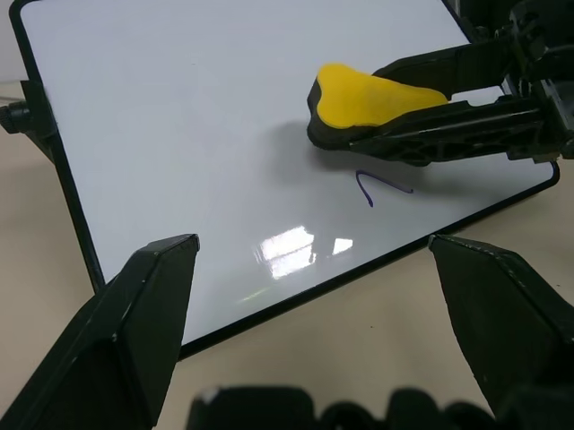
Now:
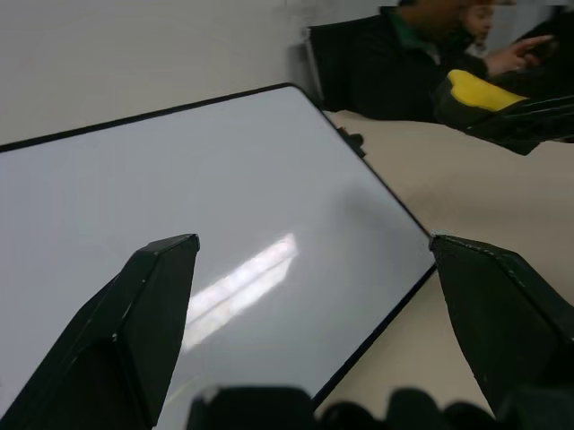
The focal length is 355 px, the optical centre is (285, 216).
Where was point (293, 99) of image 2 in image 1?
out of view
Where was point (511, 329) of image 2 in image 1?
on the gripper
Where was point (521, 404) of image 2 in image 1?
on the gripper
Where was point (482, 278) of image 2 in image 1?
on the gripper
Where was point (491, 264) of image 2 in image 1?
on the gripper
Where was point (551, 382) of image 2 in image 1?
on the gripper
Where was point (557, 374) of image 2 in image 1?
on the gripper
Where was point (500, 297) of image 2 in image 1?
on the gripper
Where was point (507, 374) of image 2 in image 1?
on the gripper
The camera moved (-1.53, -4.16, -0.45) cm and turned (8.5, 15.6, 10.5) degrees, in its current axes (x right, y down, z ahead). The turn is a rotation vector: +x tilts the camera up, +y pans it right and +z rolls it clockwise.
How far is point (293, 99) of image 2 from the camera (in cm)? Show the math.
Same point in image 1: out of view, so can't triangulate
Depth ≈ 30.6 cm
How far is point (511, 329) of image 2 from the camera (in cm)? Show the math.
Same point in image 1: it moves with the camera, so can't triangulate
Depth ≈ 6.9 cm
